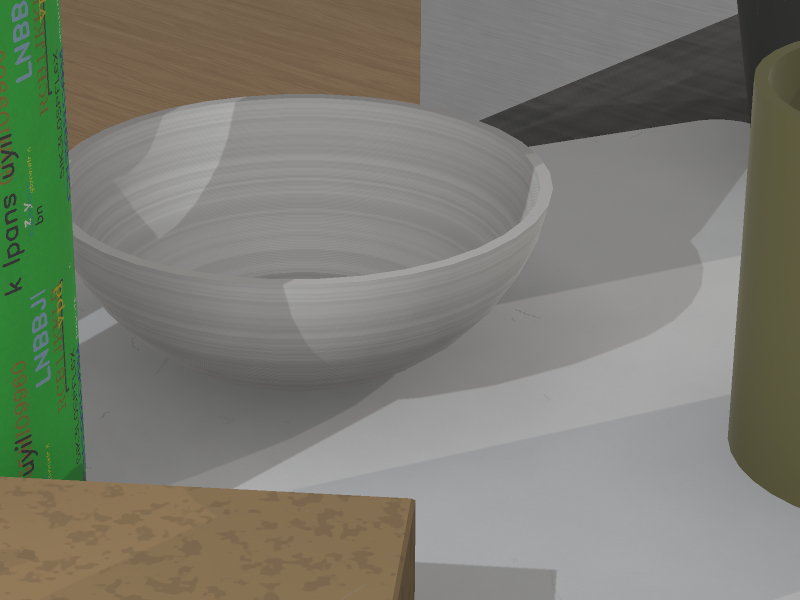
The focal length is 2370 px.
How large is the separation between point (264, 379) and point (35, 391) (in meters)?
0.088

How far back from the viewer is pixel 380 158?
613mm

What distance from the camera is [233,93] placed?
3349 millimetres

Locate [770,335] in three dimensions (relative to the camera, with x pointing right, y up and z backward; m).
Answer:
(0.079, -0.008, -0.503)

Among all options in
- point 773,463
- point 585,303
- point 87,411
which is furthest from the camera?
point 585,303

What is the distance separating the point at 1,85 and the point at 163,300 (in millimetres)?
101

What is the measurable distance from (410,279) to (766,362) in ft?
0.258

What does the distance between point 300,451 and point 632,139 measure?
0.711ft

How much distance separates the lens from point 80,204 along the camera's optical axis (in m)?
0.574

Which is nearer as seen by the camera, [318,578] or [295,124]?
[318,578]

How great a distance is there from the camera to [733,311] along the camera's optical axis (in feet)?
1.965

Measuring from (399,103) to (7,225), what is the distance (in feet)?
0.621

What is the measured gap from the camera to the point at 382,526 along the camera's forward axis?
1.431 feet

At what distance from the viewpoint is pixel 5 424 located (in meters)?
0.455

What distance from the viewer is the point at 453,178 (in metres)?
0.602

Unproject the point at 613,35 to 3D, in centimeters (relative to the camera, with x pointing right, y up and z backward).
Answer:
(19.6, 24.3, -217.7)

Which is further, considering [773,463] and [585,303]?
[585,303]

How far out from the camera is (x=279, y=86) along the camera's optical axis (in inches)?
132.92

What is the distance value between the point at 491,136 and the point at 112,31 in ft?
10.037

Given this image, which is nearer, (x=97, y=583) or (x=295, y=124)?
(x=97, y=583)

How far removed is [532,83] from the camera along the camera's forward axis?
2260 mm

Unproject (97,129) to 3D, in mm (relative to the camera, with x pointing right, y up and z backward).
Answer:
(-411, 231, -3215)

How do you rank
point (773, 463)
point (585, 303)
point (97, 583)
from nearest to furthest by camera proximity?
point (97, 583), point (773, 463), point (585, 303)
